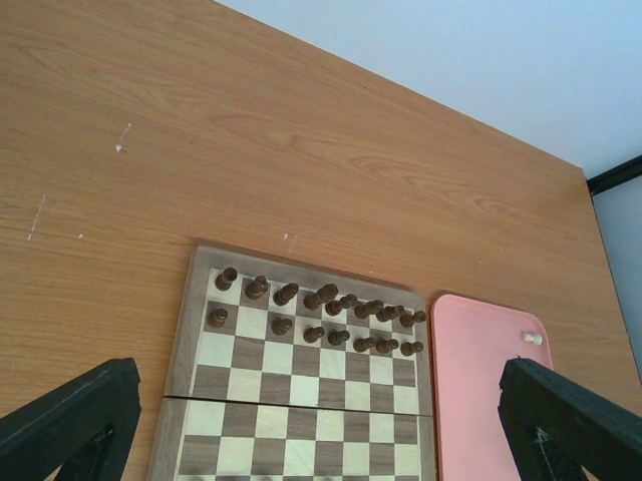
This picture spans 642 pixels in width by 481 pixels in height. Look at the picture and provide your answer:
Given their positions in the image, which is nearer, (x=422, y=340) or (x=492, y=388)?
(x=422, y=340)

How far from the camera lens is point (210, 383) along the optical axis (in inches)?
13.84

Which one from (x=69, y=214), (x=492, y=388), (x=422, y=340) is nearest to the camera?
(x=69, y=214)

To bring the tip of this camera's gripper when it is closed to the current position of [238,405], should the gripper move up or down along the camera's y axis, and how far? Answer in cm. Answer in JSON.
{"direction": "down", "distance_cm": 11.4}

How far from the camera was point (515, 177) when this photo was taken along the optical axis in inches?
28.88

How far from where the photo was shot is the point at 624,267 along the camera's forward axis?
809 mm

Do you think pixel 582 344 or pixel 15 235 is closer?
pixel 15 235

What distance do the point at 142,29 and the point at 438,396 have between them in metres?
0.580

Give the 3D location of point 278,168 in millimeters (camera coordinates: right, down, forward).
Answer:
(-49, -94, 500)

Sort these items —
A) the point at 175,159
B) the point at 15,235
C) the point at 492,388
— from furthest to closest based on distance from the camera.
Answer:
the point at 492,388
the point at 175,159
the point at 15,235

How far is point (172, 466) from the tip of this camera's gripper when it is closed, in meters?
0.290

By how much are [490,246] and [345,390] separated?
36.6cm

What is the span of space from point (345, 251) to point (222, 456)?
0.877 ft

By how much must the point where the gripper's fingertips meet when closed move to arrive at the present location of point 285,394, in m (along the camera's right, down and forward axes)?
(-0.031, 0.112, 0.282)

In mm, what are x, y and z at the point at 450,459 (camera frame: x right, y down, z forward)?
(157, 254, 455)

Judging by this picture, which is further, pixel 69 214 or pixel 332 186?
pixel 332 186

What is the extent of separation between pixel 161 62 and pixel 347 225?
0.309 m

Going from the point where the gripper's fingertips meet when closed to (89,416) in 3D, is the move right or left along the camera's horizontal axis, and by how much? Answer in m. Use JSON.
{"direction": "left", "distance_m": 0.045}

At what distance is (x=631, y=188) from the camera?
2.738 ft

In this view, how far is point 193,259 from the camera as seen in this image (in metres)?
0.388

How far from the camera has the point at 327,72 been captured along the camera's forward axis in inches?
23.89

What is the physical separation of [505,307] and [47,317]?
1.907 ft

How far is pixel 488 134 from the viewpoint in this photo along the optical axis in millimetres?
744

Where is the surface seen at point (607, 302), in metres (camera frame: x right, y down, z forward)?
(0.540, 0.111, 0.721)

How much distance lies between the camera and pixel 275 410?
1.207ft

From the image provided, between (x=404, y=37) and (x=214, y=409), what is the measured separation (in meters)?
0.570

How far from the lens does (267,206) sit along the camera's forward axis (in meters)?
0.473
